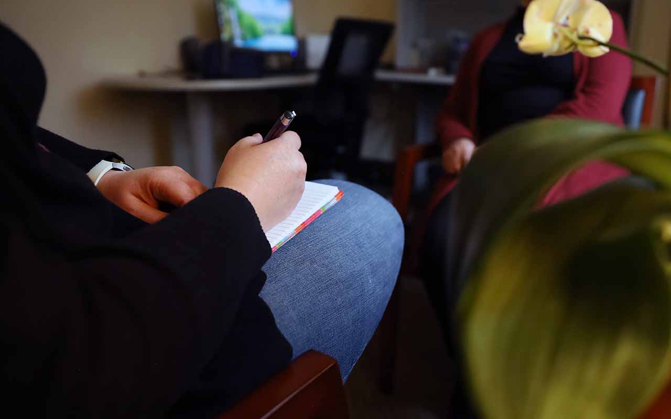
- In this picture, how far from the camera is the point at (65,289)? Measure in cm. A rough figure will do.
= 54
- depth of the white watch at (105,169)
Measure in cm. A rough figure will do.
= 85
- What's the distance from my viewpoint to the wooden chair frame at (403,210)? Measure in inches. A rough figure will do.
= 54
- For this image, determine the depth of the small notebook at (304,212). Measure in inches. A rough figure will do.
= 31
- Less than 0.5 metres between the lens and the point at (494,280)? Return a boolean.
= true
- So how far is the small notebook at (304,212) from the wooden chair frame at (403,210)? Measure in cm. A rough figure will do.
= 61
